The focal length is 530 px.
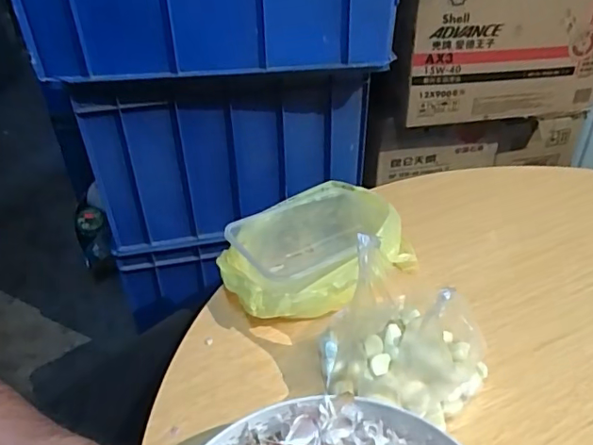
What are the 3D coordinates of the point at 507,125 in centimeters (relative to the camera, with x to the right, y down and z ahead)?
(45.7, -20.9, 113.0)

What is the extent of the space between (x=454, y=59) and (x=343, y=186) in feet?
1.28

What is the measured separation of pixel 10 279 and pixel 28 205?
1.101ft

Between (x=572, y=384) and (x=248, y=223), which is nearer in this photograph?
(x=572, y=384)

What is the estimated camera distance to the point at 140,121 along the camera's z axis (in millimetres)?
841

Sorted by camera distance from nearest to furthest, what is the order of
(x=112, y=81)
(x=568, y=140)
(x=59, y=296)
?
(x=112, y=81) → (x=568, y=140) → (x=59, y=296)

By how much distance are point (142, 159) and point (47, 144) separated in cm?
128.6

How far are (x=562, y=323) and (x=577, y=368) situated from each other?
6.0 cm

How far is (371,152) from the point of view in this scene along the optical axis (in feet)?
3.40

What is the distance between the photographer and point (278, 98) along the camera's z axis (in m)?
0.86

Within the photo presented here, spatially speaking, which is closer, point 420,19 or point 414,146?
point 420,19

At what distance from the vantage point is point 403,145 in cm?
104.9

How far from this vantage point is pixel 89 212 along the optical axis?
135.7 centimetres

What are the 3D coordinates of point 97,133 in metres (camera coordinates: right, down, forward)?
(-0.314, -0.141, 0.838)

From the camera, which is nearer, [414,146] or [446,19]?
[446,19]

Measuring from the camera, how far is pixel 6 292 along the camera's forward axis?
1405mm

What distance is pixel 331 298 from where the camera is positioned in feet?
1.83

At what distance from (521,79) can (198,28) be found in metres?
0.59

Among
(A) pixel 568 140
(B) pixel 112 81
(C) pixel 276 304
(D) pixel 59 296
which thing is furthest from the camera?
(D) pixel 59 296

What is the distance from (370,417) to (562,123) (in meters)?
0.99

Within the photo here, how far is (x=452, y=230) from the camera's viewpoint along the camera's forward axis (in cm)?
70.7

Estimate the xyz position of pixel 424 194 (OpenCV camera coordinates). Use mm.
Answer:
(193, -42, 788)

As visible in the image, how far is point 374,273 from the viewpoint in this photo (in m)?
0.44
